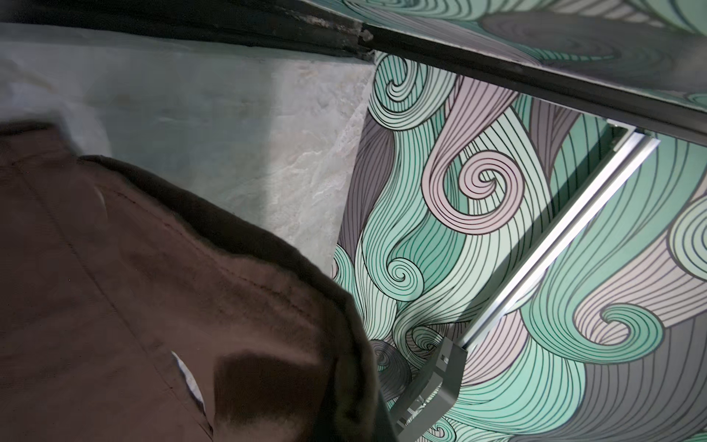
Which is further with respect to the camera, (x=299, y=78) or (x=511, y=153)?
(x=511, y=153)

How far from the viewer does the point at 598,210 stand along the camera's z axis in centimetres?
37.5

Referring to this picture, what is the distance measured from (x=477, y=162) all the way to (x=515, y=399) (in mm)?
544

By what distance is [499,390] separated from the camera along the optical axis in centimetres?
60.9

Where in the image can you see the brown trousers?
(153, 286)

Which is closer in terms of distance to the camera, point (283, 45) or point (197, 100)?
point (197, 100)

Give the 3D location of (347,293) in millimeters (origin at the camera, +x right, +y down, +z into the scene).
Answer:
(0, 25, 100)

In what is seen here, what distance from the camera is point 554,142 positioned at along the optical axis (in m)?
0.38

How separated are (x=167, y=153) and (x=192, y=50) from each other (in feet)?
0.27

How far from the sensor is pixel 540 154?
15.48 inches

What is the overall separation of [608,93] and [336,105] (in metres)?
0.35

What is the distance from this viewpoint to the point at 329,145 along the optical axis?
42.3 centimetres

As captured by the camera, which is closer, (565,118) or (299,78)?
(299,78)

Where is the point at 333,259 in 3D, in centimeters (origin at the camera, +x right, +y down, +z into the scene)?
(-4.3, 8.7, 70.1)

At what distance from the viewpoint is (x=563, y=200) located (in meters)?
0.40

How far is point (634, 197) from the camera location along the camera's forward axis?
1.146 ft

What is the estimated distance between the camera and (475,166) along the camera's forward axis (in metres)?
0.45

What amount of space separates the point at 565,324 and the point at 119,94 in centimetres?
69.0
